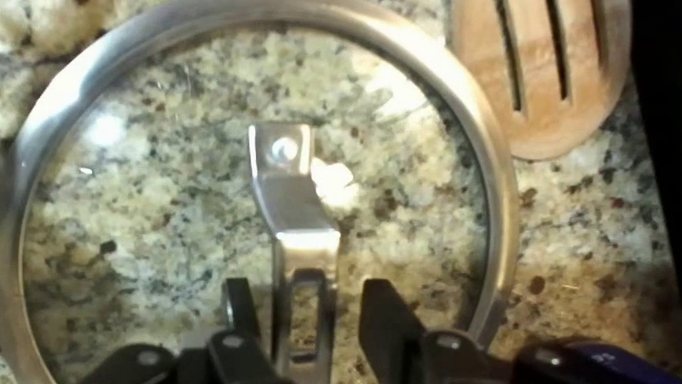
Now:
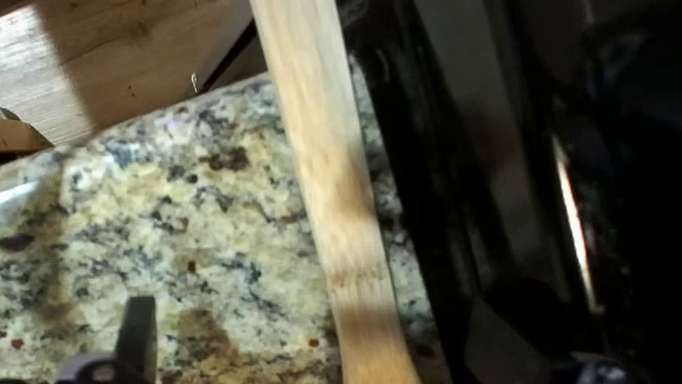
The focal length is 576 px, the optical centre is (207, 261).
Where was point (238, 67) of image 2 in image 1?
out of view
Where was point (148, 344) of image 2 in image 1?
on the gripper
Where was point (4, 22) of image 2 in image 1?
out of view
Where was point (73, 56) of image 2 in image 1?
out of view
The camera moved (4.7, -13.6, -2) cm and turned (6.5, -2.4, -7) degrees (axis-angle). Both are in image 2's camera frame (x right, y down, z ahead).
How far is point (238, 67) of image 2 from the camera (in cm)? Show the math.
Same point in image 1: out of view, so can't triangulate
Depth: about 41.0 cm
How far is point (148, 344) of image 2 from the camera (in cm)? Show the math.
Same point in image 1: it moves with the camera, so can't triangulate
Depth: about 13.3 cm
